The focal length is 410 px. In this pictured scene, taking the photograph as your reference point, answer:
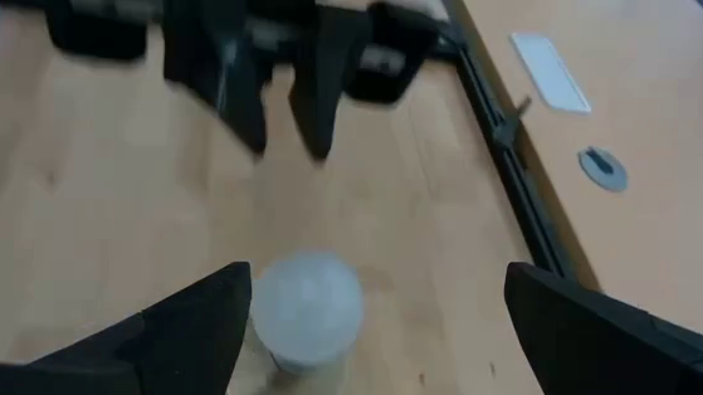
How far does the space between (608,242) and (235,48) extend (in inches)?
19.62

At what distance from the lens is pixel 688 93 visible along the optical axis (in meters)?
0.774

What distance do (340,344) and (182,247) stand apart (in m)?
0.208

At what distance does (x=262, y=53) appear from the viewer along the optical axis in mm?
218

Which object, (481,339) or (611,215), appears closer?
(481,339)

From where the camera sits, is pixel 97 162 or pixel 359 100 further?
pixel 97 162

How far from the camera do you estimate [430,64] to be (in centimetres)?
60.7

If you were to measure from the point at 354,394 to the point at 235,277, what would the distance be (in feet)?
0.885

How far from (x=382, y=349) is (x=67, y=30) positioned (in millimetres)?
309

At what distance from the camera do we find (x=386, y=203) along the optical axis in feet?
1.446

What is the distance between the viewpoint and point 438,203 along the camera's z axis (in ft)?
1.509

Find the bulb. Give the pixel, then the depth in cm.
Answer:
(304, 307), 20.7 cm

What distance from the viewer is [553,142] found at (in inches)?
22.80

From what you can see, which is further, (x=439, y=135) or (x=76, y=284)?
(x=439, y=135)

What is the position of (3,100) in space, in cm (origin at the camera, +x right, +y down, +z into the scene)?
(-34.0, -9.5, 38.6)

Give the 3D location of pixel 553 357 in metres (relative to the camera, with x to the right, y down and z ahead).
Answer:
(0.043, 0.034, 0.086)

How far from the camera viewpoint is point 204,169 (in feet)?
1.325

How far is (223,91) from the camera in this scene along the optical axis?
0.162 meters
